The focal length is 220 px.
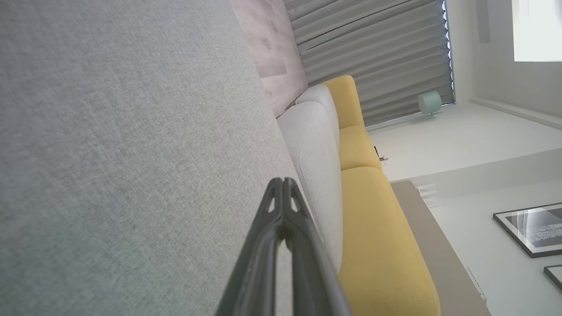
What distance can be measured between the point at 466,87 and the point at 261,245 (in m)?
4.07

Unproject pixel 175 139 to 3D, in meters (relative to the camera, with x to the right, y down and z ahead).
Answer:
(-0.080, -0.021, 0.161)

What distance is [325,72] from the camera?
3334 mm

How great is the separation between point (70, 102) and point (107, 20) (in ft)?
0.22

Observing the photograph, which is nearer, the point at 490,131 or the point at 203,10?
the point at 203,10

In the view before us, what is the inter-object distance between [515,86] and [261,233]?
3.51 meters

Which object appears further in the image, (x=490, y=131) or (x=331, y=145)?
(x=490, y=131)

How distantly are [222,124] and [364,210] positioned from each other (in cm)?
114.2

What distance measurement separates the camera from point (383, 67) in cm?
313.8

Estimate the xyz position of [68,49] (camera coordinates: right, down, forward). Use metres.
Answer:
(-0.115, -0.064, 0.109)

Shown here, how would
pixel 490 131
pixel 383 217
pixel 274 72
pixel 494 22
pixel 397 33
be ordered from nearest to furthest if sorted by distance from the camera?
pixel 383 217, pixel 274 72, pixel 490 131, pixel 494 22, pixel 397 33

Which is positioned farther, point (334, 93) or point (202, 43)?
point (334, 93)

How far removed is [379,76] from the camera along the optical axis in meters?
3.20

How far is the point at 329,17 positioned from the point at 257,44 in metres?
2.12

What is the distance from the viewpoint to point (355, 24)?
2.98 metres

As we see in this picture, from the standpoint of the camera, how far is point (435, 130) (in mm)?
2539

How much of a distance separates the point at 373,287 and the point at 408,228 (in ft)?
1.41

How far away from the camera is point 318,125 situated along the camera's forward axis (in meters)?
1.07

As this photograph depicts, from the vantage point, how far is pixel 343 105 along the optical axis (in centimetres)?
266.2

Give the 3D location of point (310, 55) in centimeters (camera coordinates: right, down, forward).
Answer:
(45.5, -172.2, 327.2)

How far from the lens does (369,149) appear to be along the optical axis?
1955 mm

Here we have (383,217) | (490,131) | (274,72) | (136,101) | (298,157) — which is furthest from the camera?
(490,131)

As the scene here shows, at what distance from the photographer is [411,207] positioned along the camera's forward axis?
1.54 metres
